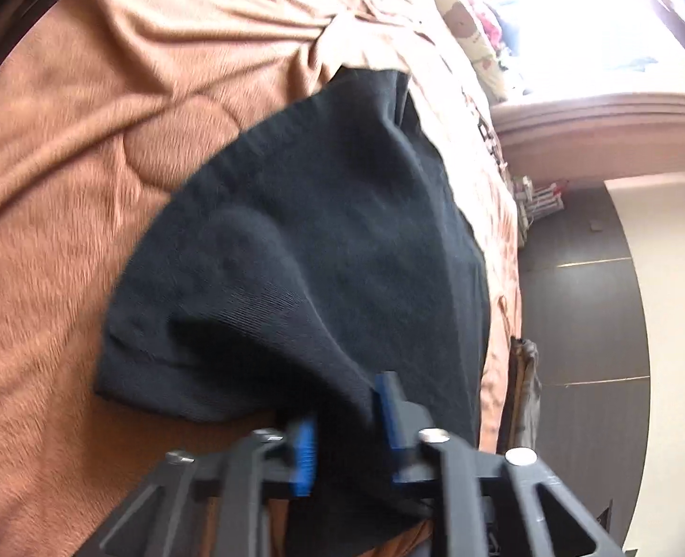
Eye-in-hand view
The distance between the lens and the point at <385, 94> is 182 mm.
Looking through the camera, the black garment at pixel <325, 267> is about 145 mm away.
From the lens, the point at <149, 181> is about 93 mm away.
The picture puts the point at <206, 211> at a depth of 107 mm.
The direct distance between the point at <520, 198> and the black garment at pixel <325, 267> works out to 1710 mm.
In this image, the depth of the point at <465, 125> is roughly 463 mm.
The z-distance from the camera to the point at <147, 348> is 82 mm.
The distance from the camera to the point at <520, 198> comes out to 1421 mm.
